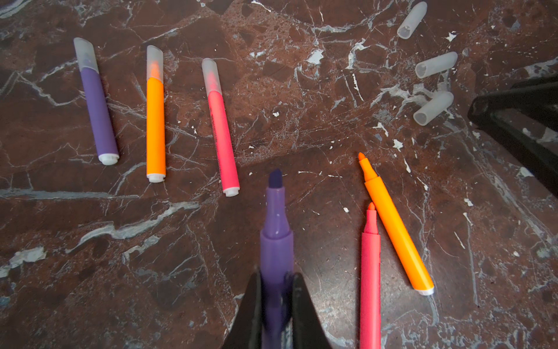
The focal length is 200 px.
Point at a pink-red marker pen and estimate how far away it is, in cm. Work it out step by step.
Pixel: (221, 135)
Endpoints: (207, 58), (232, 196)
Size in the image = sqrt((232 - 207)^2 + (196 - 58)^2) = 140 px
Physical size: about 13.8 cm
Distance = focal length * physical size / size in the image = 200 * 13.8 / 140 = 19.7 cm
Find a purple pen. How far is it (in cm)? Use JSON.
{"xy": [103, 133], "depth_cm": 18.8}
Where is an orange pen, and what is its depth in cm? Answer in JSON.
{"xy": [415, 269], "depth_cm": 16.3}
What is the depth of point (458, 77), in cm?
21.3
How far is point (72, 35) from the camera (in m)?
0.225
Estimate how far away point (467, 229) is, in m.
0.181
